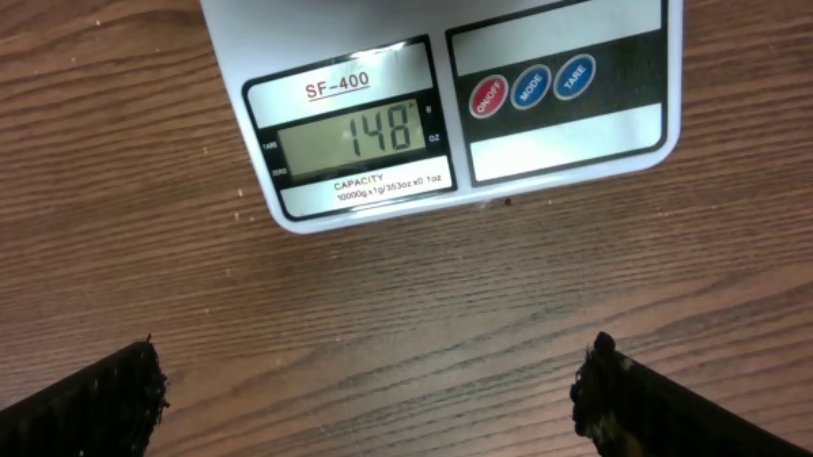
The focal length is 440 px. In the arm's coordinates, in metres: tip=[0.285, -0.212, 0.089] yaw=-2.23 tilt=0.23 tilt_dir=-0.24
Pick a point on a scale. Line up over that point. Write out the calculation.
Scale: pixel (476, 85)
Where the gripper would land: (400, 236)
Gap right in the image ~ 0.027 m
Gap up in the image ~ 0.061 m
Image right, in the arm's axes = (cos(yaw), sin(yaw)) = (cos(-2.23), sin(-2.23)) = (-0.612, -0.790)
Image up, in the arm's axes = (-sin(yaw), cos(yaw)) = (0.790, -0.612)
Move = gap right * image right + gap up * image up = 0.027 * (-0.612, -0.790) + 0.061 * (0.790, -0.612) = (0.032, -0.059) m
Goal = tip + move = (0.285, -0.212) + (0.032, -0.059) = (0.317, -0.271) m
Distance to move = sqrt(0.032**2 + (-0.059)**2) = 0.067 m
Already lined up (within 0.02 m)? 0.067 >= 0.02, so no
